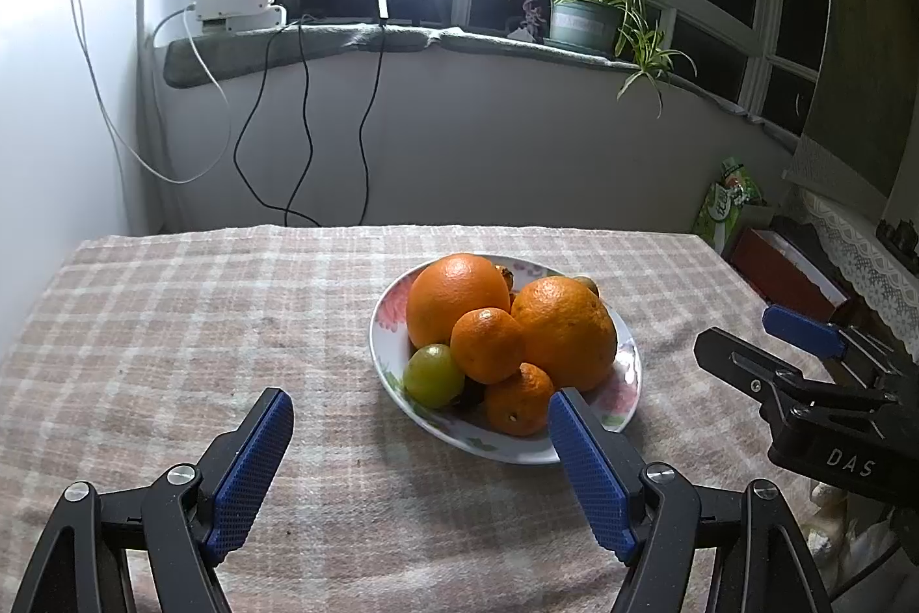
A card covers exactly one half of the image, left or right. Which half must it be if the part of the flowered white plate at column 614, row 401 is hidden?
right

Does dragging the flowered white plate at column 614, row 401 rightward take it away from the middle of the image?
yes

